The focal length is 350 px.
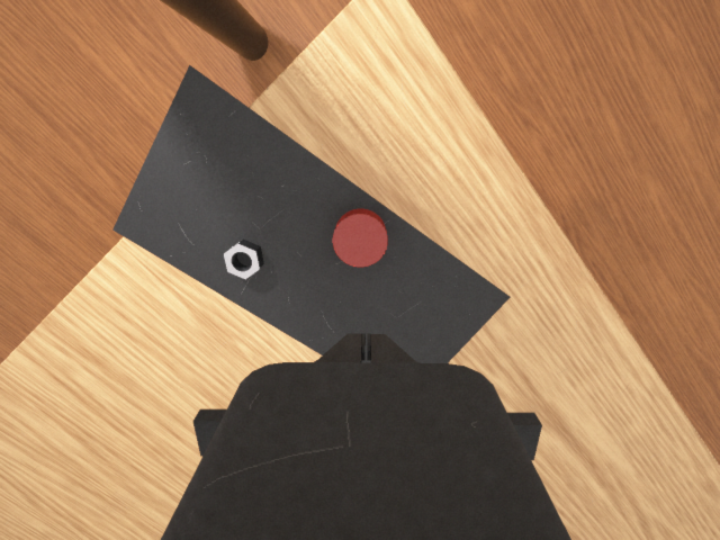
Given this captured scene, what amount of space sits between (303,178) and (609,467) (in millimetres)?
621

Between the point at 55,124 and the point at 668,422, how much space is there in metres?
1.55

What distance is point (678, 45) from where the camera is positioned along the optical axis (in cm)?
91.3

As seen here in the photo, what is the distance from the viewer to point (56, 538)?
0.62 meters

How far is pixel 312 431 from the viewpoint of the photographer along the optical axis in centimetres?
7.1

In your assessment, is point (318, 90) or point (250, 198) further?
point (250, 198)

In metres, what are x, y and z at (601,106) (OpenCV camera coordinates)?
(0.666, -0.452, 0.966)

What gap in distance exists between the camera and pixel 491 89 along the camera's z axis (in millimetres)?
956

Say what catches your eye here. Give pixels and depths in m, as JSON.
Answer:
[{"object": "nut", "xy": [237, 264], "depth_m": 0.424}, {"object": "cylinder", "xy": [360, 237], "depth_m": 0.386}]

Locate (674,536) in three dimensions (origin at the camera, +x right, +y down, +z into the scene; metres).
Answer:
(0.528, 0.447, 0.588)

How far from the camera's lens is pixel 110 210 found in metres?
1.09

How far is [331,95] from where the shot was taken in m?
0.37

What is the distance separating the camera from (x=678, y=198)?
1048 mm

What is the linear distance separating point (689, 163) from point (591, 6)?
0.53 meters

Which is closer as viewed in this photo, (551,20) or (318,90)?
(318,90)

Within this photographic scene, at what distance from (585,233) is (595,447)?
30.09 inches

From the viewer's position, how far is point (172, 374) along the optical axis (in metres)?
0.49

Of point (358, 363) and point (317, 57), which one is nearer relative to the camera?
point (358, 363)
